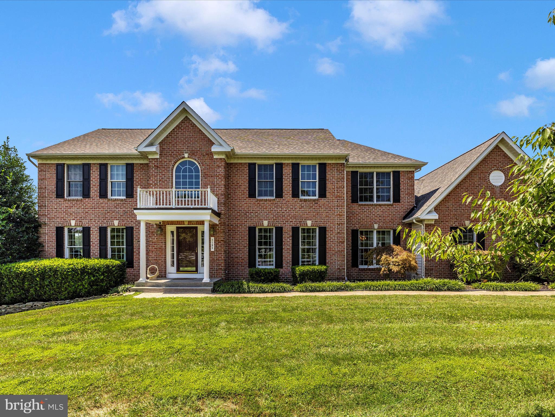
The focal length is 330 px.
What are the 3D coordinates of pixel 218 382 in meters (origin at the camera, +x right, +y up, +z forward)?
(-0.88, -2.57, 4.84)

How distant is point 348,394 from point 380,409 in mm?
481

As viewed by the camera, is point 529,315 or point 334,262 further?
point 334,262

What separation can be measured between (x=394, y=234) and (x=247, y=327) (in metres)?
10.6

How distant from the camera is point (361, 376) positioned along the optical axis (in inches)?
198

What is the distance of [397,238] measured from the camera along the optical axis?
1642cm

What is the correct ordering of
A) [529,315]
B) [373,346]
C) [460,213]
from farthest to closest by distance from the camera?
1. [460,213]
2. [529,315]
3. [373,346]

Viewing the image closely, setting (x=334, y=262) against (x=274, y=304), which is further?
(x=334, y=262)

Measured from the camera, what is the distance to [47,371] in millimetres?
5379

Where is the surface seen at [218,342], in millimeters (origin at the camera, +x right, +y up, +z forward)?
(-1197, -2692, 6582)

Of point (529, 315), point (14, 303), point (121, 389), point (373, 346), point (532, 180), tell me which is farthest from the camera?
point (14, 303)

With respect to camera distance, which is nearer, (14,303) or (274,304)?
(274,304)

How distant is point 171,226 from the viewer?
15336mm

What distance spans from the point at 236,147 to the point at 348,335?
37.7 feet

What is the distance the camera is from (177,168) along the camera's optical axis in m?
15.2

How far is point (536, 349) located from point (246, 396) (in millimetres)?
5647

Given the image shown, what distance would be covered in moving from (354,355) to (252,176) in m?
11.1

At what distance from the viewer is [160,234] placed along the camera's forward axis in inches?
598

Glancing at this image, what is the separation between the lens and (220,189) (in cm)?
1509

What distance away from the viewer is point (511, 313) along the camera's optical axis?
9039 mm

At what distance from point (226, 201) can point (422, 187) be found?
12116 mm

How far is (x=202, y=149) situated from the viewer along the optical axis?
15062 millimetres

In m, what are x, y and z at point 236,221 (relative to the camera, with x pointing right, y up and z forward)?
(-1.95, -0.61, 15.76)
